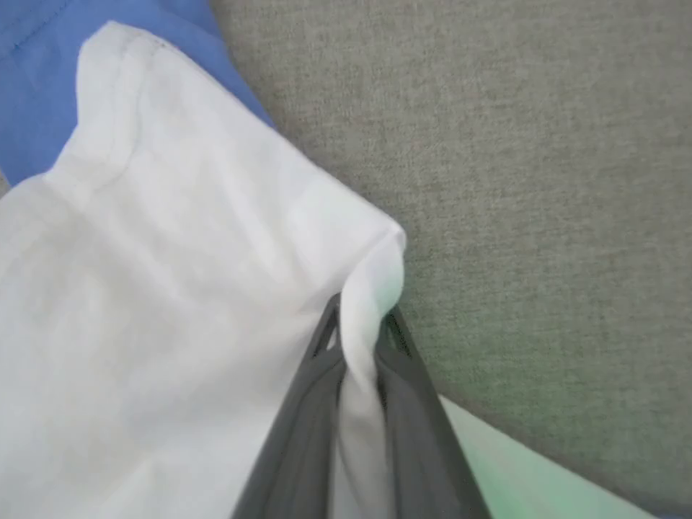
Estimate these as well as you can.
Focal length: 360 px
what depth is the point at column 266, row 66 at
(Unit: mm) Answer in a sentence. It's about 114 millimeters away.
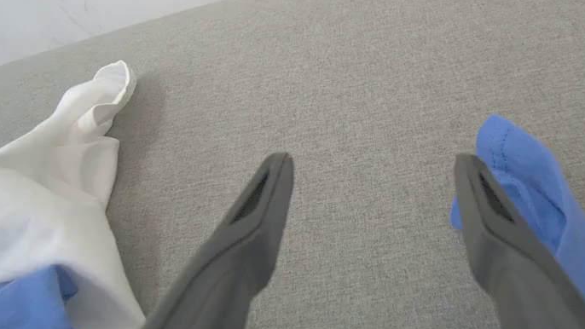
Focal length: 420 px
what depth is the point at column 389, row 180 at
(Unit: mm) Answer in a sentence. It's about 239 millimeters away.
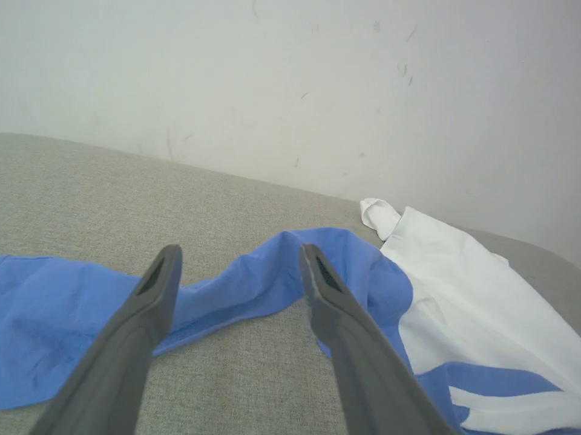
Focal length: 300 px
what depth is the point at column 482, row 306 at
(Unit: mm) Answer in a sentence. It's about 306 millimeters away.
